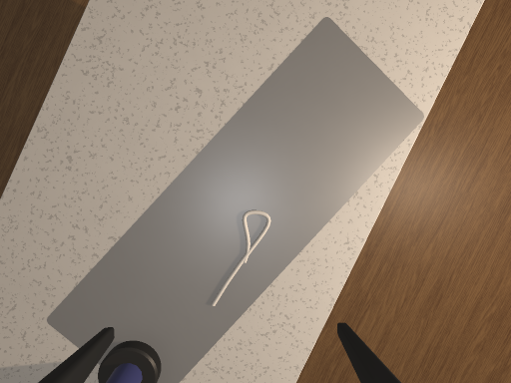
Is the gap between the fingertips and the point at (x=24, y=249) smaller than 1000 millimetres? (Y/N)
Y
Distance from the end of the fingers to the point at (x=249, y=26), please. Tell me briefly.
approx 420 millimetres
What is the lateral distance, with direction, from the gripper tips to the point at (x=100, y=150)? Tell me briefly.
215 millimetres left, more or less.
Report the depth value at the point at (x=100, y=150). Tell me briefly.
That's 393 millimetres.
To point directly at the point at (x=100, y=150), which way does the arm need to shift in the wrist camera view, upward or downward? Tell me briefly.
Go up.
